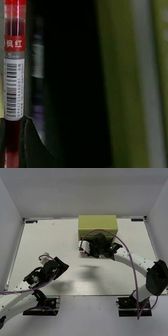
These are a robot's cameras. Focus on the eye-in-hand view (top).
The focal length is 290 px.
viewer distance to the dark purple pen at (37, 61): 27.1 centimeters
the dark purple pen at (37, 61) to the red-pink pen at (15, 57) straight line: 14.5 centimeters
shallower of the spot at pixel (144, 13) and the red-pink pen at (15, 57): The red-pink pen at (15, 57)
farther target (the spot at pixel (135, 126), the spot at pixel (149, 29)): The spot at pixel (135, 126)
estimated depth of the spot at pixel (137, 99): 22.7 centimeters
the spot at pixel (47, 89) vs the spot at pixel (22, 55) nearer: The spot at pixel (22, 55)
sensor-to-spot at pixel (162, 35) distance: 17.7 centimeters
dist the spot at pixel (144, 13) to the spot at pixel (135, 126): 9.9 centimeters
